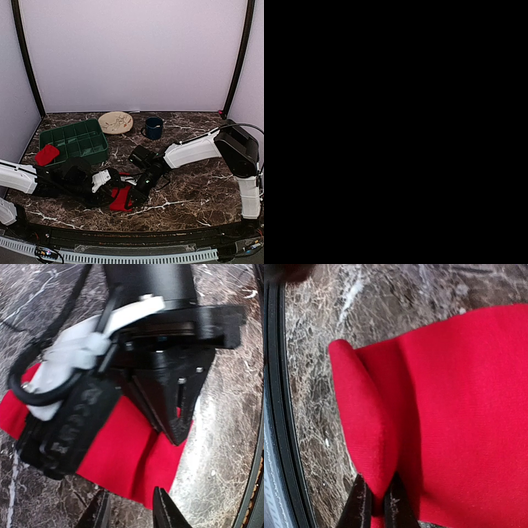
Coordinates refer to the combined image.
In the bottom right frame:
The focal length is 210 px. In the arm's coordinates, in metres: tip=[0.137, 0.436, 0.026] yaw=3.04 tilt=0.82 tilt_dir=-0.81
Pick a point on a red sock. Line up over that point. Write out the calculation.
Red sock: at (479, 415)
Going straight down, the gripper lands at: (387, 478)
Error right in the image: about 0.035 m
Error up in the image: about 0.031 m
Image right, in the arm's axes = (cos(yaw), sin(yaw)) = (cos(3.04), sin(3.04)) = (-0.995, 0.101)
Image up, in the arm's axes = (-sin(yaw), cos(yaw)) = (-0.101, -0.995)
Move = error right * image right + error up * image up = 0.035 * (-0.995, 0.101) + 0.031 * (-0.101, -0.995) = (-0.038, -0.027) m
New position = tip + move = (0.137, 0.436) + (-0.038, -0.027) = (0.099, 0.409) m
Distance to move = sqrt((-0.038)^2 + (-0.027)^2) = 0.047 m
Lined up before moving (within 0.02 m)? 0.047 >= 0.02, so no
